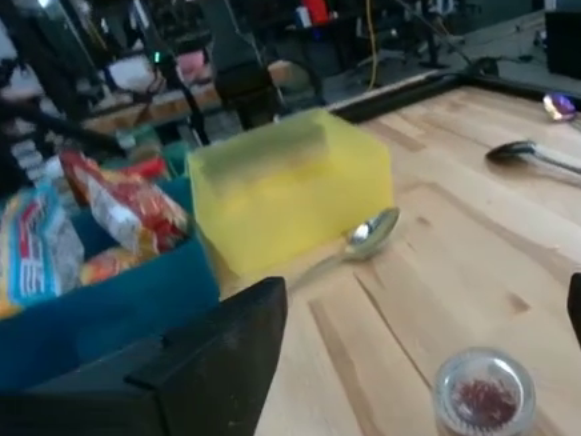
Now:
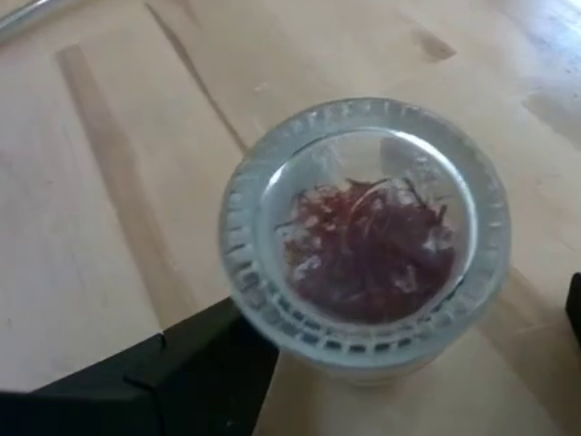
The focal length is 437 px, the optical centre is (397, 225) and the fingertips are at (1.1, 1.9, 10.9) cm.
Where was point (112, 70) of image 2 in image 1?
[338, 313]
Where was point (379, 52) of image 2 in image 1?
[486, 307]
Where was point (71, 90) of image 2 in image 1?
[316, 324]
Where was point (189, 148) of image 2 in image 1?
[382, 359]
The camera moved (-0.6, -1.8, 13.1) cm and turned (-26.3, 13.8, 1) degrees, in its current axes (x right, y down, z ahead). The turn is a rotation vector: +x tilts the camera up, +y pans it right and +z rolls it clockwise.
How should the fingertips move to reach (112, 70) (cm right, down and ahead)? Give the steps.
In image 1: (338, 313)
Lens distortion: small
Corrected for the turn = (338, 313) rotated by (26.3, -13.8, -1) degrees = (221, 109)
Shift in x = 221 - 112 = 109 px
Pixels from centre = 221 - 397 = -176 px
Depth = (focal length * move right - pixels from centre * move ahead) / shift = (437 * (-0.6) - (-176) * 13.1) / 109 = (-262.2 - (-2305.6)) / 109 = 2043.4 / 109 = 18.7 cm
Right of the camera: about -12.4 cm
Down from the camera: about -6.8 cm
From the fingertips = (right, down, depth) - fingertips = (-12.4, -6.8, 18.7) - (1.1, 1.9, 10.9) = (-13.5, -8.7, 7.8) cm
Would the fingertips close on that exact spot? no
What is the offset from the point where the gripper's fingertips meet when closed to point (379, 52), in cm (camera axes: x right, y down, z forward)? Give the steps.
In image 1: (486, 307)
Lens distortion: small
Corrected for the turn = (486, 307) rotated by (26.3, -13.8, -1) degrees = (378, 101)
Shift in y = 101 - 52 = 49 px
Pixels from centre = 101 - 225 = -124 px
Depth = (focal length * move down - pixels from centre * move ahead) / shift = (437 * (-1.8) - (-124) * 13.1) / 49 = (-786.6 - (-1624.4)) / 49 = 837.8 / 49 = 17.1 cm
Right of the camera = (x - centre x) * depth / focal length = (379 - 397) * 17.1 / 437 = -0.7 cm
Down from the camera = (y - centre y) * depth / focal length = (52 - 225) * 17.1 / 437 = -6.8 cm
From the fingertips = (right, down, depth) - fingertips = (-0.7, -6.8, 17.1) - (1.1, 1.9, 10.9) = (-1.8, -8.7, 6.2) cm
Would the fingertips close on that exact spot? no
